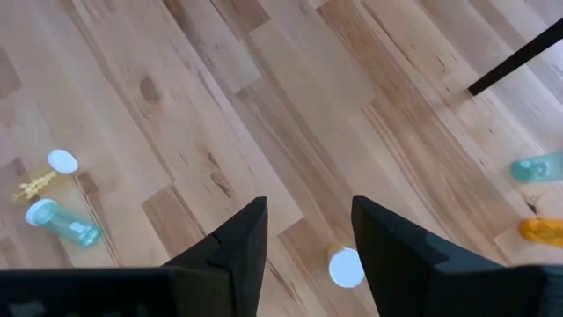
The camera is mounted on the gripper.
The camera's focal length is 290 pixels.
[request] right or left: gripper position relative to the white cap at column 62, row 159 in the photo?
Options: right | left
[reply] right
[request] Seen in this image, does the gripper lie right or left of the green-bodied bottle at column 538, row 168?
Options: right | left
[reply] left
